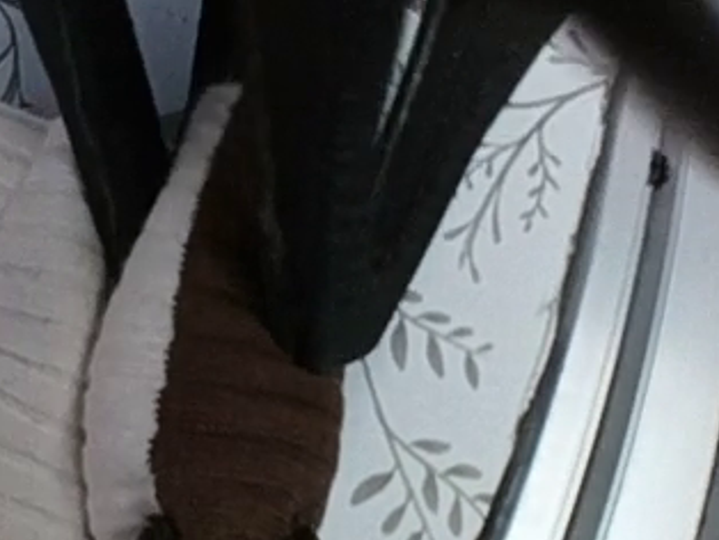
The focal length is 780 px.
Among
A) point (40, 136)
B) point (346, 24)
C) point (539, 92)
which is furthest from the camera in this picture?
point (539, 92)

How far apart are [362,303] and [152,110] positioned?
0.138 feet

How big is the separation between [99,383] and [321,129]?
0.150 feet

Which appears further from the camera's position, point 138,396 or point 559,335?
point 559,335

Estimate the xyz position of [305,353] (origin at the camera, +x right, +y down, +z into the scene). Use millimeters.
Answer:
(-7, 10, 97)

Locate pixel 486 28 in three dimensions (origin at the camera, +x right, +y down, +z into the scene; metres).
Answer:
(0.017, -0.031, 0.098)

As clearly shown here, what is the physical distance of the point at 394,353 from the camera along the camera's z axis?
134 mm

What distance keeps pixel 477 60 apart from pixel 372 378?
0.186ft

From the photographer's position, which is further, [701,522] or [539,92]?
[539,92]

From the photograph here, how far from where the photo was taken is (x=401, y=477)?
0.126m

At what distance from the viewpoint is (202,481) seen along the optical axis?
0.087 m

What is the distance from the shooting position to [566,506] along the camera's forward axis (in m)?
0.132

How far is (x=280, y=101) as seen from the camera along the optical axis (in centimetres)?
7.8

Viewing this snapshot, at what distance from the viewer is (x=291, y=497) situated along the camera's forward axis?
0.299 feet

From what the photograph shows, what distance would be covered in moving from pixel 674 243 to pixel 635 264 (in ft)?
0.042

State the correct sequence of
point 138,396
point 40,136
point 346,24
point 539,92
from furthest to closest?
point 539,92 → point 40,136 → point 138,396 → point 346,24

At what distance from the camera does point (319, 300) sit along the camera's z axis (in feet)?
0.300

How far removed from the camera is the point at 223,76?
0.123m

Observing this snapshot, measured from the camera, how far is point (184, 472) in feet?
0.287

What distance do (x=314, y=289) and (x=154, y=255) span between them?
25 mm

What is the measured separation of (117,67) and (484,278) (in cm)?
7.6

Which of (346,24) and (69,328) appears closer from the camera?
(346,24)

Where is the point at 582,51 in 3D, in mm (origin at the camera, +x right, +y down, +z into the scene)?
(54, -50, 177)
